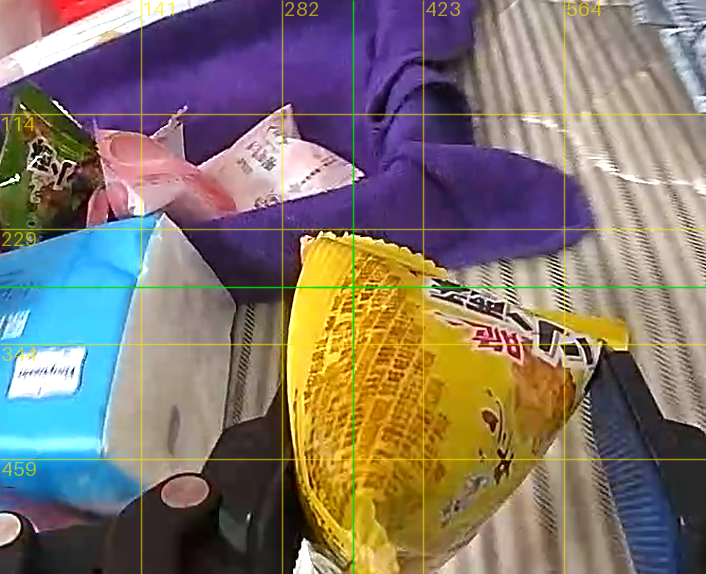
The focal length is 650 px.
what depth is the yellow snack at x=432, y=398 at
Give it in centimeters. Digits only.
9.3
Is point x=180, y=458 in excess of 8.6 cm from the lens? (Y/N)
Y
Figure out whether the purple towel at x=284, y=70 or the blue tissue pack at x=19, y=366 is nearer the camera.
blue tissue pack
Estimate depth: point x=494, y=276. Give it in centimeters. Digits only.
21.5
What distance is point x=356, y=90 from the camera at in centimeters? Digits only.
29.4
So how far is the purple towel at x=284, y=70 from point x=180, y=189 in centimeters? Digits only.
14.5
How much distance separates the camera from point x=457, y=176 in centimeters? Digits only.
21.0
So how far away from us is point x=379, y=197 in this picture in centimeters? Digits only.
20.5
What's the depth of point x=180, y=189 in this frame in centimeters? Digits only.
22.0
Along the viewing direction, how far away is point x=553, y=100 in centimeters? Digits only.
26.5
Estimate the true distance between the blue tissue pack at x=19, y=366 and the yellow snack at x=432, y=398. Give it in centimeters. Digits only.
13.4
